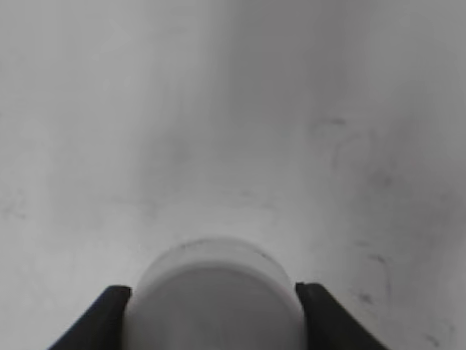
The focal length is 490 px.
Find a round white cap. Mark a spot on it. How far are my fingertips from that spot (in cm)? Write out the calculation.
Where the fingertips would meet: at (214, 321), depth ≈ 12.1 cm
Round white cap: at (214, 347), depth ≈ 10.3 cm
Ahead = object depth - fingertip depth = 10.3 - 12.1 = -1.8 cm
Right of the fingertips ≈ 0.0 cm
Down from the fingertips ≈ 0.1 cm
Distance = √(ahead² + right² + down²) = √((-1.8)² + 0.0² + 0.1²) = 1.8 cm
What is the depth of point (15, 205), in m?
0.18
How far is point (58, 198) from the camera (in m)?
0.18
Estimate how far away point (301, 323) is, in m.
0.10
